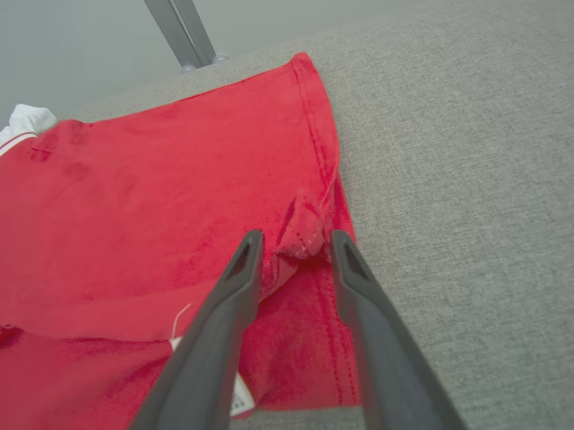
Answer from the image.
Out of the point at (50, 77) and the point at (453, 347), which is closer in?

the point at (453, 347)

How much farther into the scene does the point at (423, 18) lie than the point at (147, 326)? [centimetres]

~11.6 cm

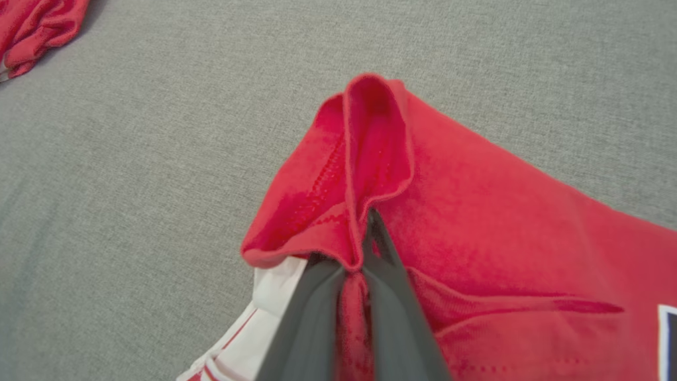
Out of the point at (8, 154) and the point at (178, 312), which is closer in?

the point at (178, 312)

